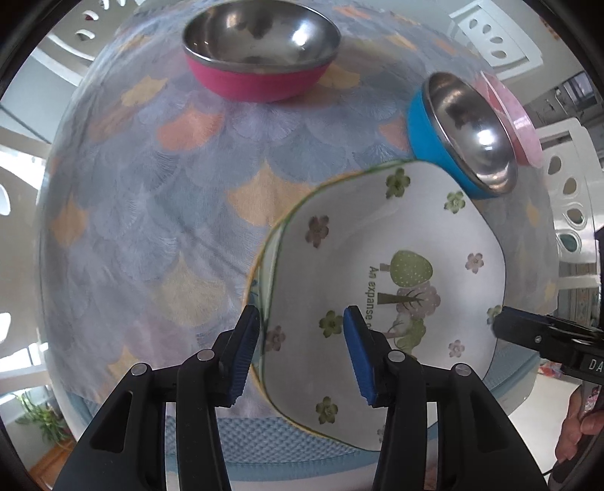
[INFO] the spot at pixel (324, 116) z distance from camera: 170 mm.
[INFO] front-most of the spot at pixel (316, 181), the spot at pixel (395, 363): The spot at pixel (395, 363).
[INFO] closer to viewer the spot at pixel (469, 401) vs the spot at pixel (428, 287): The spot at pixel (469, 401).
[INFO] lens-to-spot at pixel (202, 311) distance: 146 mm.
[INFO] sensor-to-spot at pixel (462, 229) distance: 137 mm.
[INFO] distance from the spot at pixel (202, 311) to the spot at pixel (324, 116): 179 mm.
